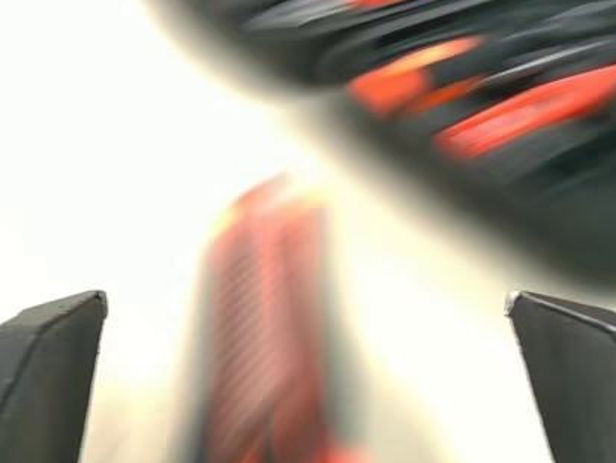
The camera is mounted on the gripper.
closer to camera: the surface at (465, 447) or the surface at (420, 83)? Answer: The surface at (465, 447)
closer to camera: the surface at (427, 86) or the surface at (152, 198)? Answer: The surface at (152, 198)
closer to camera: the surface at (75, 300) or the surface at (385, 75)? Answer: The surface at (75, 300)
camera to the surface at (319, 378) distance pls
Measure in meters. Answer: Roughly 0.140 metres
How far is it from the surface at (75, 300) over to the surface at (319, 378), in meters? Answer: Roughly 0.067 metres
